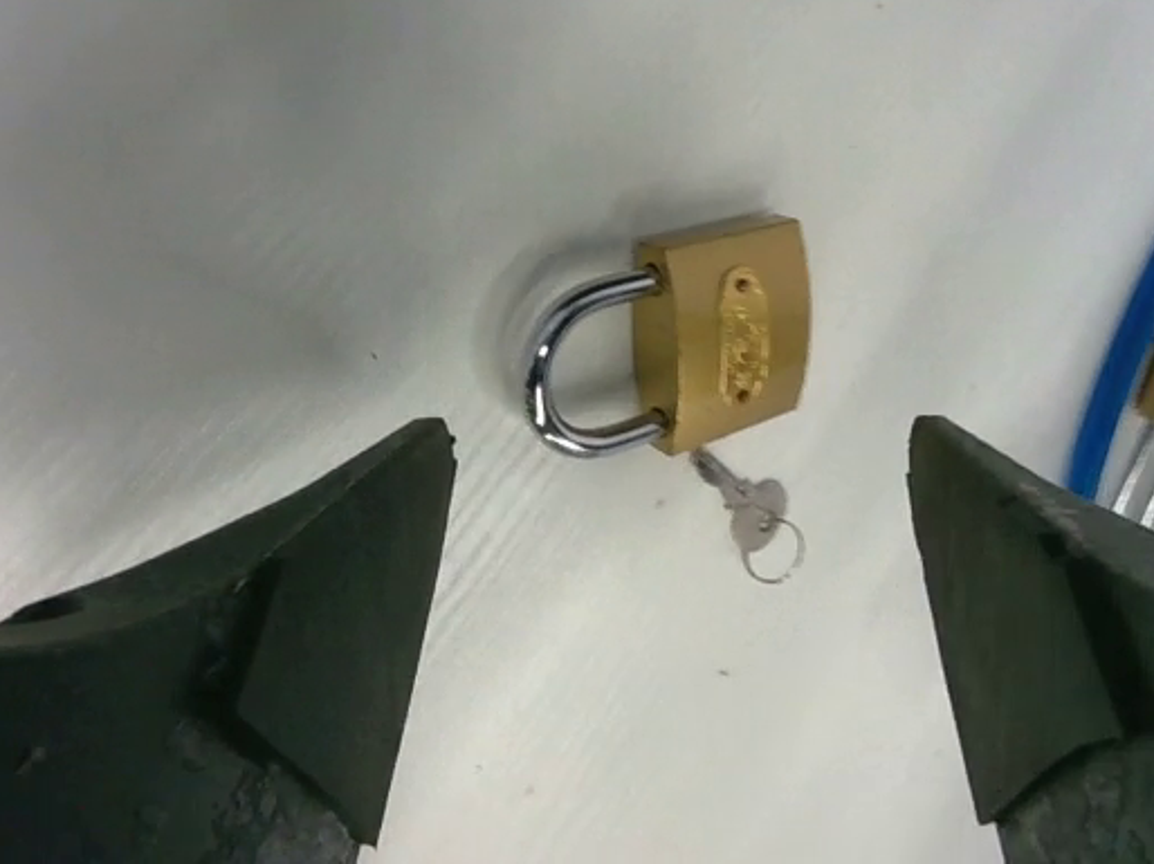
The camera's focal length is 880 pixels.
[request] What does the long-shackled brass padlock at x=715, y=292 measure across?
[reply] 4.8 cm
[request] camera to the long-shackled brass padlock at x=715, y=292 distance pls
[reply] 18.6 cm
